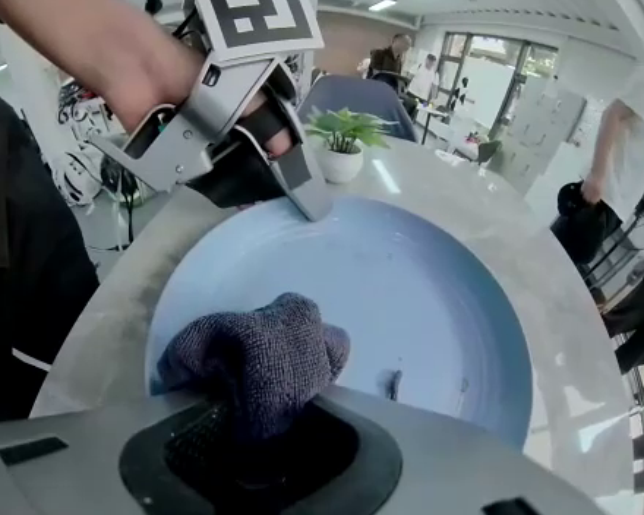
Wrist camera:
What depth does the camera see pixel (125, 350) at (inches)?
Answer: 3.9 in
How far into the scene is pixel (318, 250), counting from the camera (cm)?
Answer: 18.6 cm
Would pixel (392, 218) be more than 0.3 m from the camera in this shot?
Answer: no
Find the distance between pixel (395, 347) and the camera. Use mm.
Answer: 148 mm
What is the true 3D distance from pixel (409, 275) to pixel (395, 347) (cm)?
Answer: 6.8 cm
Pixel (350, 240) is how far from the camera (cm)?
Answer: 20.1 cm
